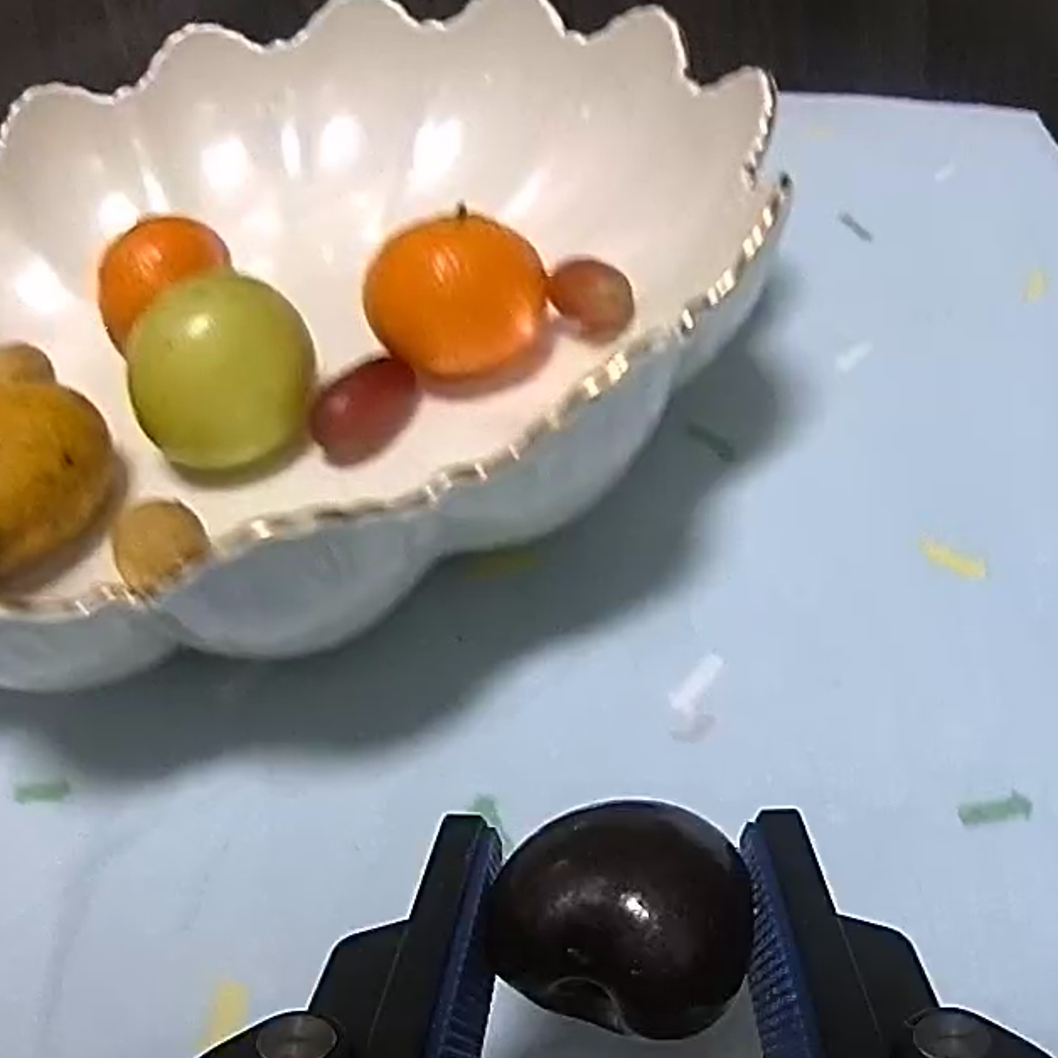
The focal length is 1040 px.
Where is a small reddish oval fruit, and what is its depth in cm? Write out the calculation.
Location: (363, 410)
Opposite edges: (316, 443), (415, 376)
Size in pixels = sqrt((415 - 316)^2 + (443 - 376)^2) = 120 px
Real size ≈ 2.9 cm
Depth = focal length * real size / size in pixels = 1040 * 2.9 / 120 = 25.1 cm
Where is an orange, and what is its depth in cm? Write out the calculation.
Location: (455, 288)
Opposite edges: (371, 326), (542, 269)
Size in pixels = sqrt((542 - 371)^2 + (326 - 269)^2) = 180 px
Real size ≈ 4.4 cm
Depth = focal length * real size / size in pixels = 1040 * 4.4 / 180 = 25.4 cm
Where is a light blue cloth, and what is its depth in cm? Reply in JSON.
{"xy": [961, 531], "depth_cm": 22.0}
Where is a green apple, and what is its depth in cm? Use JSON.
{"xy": [223, 364], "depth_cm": 22.2}
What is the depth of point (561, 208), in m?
0.30
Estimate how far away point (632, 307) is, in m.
0.25
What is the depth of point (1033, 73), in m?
0.38
